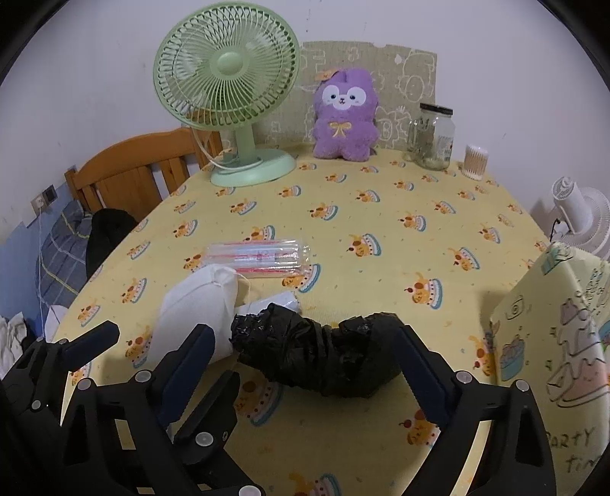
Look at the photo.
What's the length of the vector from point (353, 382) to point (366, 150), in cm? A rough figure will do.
44 centimeters
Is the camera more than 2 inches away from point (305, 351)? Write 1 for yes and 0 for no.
1
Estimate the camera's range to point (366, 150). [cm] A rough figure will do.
43 centimeters
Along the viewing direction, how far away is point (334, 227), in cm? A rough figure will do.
27 centimeters
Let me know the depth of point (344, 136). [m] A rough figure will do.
0.41 meters
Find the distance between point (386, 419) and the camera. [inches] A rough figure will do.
5 inches
